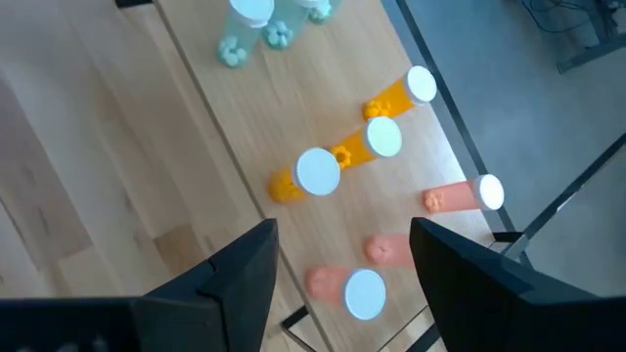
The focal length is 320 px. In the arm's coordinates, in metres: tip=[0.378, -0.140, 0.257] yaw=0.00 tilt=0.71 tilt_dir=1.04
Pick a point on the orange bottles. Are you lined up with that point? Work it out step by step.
Orange bottles: at (317, 171)
Going straight down, the gripper lands at: (233, 246)
Error right in the picture ≈ 0.012 m
Error up in the picture ≈ 0.036 m
Picture right, in the arm's axes = (cos(yaw), sin(yaw)) = (cos(0.00), sin(0.00)) = (1.000, 0.000)
Picture up, in the arm's axes = (-sin(yaw), cos(yaw)) = (0.000, 1.000)
Move = error right × picture right + error up × picture up = 0.012 × (1.000, 0.000) + 0.036 × (0.000, 1.000) = (0.012, 0.036) m
New position = tip + move = (0.378, -0.140) + (0.012, 0.036) = (0.390, -0.104) m
Length of the move = √(0.012² + 0.036²) = 0.038 m
Lined up (within 0.02 m)? 0.038 ≥ 0.02, so no
